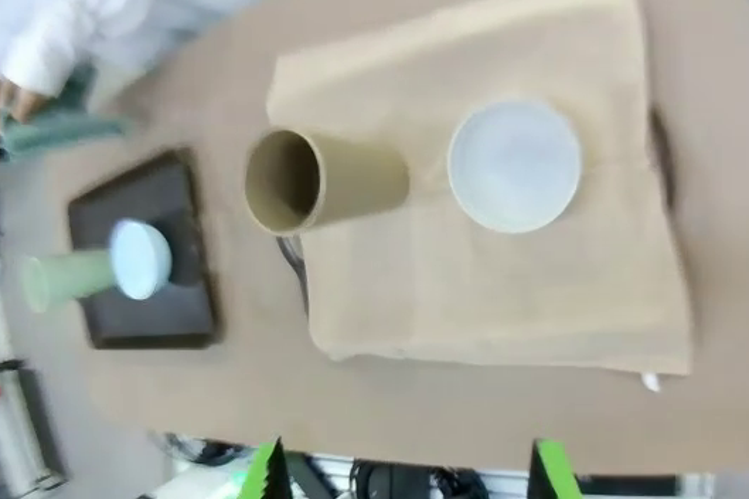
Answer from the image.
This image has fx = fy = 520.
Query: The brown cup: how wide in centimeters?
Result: ~6.9 cm
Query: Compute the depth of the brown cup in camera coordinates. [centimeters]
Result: ~37.3 cm
